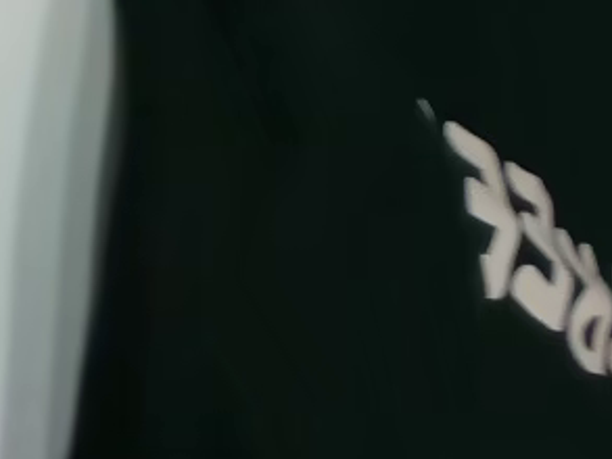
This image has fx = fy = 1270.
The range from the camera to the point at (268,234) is 11 in.
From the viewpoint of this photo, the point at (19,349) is 9 in away.
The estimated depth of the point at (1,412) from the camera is 9 in.
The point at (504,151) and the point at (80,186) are 8 in apart.
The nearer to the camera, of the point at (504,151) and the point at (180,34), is the point at (180,34).
